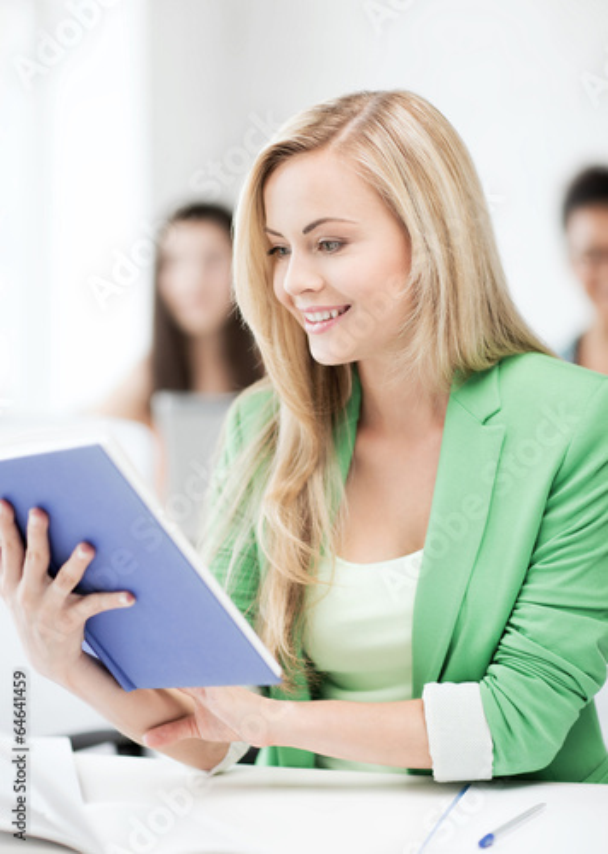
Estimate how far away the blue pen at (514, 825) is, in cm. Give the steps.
Opposite edges: (478, 847), (542, 803)
True size across the line of sight: about 5.6 cm
Size in the image = sqrt((542 - 478)^2 + (847 - 803)^2) = 78 px
Focal length: about 2310 px
Depth = focal length * true size / size in the image = 2310 * 5.6 / 78 = 165.8 cm
